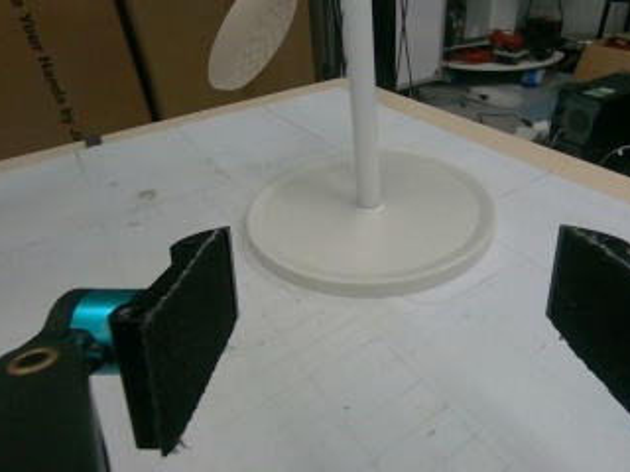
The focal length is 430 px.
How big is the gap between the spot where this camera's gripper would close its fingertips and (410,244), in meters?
0.206

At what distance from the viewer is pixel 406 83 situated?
8.585ft

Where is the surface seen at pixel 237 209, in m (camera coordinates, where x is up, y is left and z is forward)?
(0.024, 0.070, 0.400)

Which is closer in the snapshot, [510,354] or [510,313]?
[510,354]

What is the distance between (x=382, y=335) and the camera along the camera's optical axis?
0.845ft

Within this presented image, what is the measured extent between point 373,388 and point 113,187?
0.359 meters

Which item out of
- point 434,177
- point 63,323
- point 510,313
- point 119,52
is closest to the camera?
point 63,323

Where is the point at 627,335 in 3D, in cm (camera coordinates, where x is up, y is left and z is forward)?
(-1.7, -5.4, 7.0)

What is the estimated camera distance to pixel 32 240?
391 millimetres

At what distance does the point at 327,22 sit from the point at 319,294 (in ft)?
7.087

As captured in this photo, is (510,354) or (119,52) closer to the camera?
(510,354)

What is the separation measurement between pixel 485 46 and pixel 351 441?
3.423 m

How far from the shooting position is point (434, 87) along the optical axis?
3.050 m

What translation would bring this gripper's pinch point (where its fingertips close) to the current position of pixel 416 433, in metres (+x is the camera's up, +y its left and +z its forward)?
(-0.090, -0.032, 0.092)

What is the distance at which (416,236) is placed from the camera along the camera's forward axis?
317 mm

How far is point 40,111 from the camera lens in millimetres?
1679

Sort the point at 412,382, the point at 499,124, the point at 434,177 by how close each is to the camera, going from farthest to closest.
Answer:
the point at 499,124, the point at 434,177, the point at 412,382

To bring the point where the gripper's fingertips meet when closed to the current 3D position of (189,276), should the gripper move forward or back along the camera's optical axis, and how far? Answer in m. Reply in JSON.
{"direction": "back", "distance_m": 0.032}

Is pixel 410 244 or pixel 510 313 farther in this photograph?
pixel 410 244

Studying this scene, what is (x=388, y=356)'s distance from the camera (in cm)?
24.3

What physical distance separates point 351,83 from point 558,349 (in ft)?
0.723

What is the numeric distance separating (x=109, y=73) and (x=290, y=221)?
5.620 ft

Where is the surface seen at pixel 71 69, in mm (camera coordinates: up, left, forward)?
(625, 908, 1669)

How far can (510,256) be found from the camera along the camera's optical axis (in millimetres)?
304

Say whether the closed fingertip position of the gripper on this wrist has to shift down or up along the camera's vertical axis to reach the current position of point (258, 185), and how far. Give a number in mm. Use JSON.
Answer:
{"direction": "up", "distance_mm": 57}

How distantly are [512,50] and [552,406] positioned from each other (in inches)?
135.68

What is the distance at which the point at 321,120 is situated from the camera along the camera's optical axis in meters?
0.570
